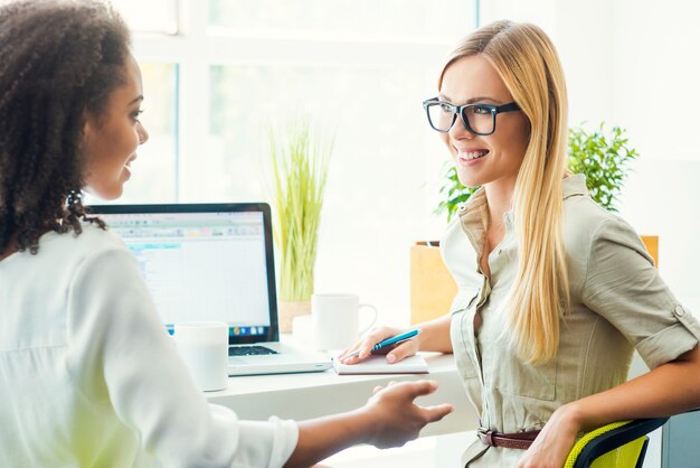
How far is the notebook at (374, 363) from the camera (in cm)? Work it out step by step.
Opposite edges: (333, 366), (428, 364)
Physical span ≈ 16.1 cm
Span in pixels = √((428 − 333)² + (366 − 364)²) = 95 px
Focal length ≈ 1570 px
Distance from the camera = focal length × physical span ÷ span in pixels = 1570 × 16.1 ÷ 95 = 266.1 cm
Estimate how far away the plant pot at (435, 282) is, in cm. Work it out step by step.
Opposite edges: (424, 241), (426, 321)
Physical span ≈ 15.5 cm
Span in pixels = √((426 − 424)² + (321 − 241)²) = 80 px
Distance from the camera = focal length × physical span ÷ span in pixels = 1570 × 15.5 ÷ 80 = 304.2 cm
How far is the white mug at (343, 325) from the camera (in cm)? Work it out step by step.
Opposite edges: (312, 320), (376, 320)
Physical span ≈ 11.6 cm
Span in pixels = 376 − 312 = 64 px
Distance from the camera = focal length × physical span ÷ span in pixels = 1570 × 11.6 ÷ 64 = 284.6 cm
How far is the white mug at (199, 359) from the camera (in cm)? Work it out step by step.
Opposite edges: (204, 321), (204, 392)
Physical span ≈ 11.4 cm
Span in pixels = 392 − 321 = 71 px
Distance from the camera = focal length × physical span ÷ span in pixels = 1570 × 11.4 ÷ 71 = 252.1 cm
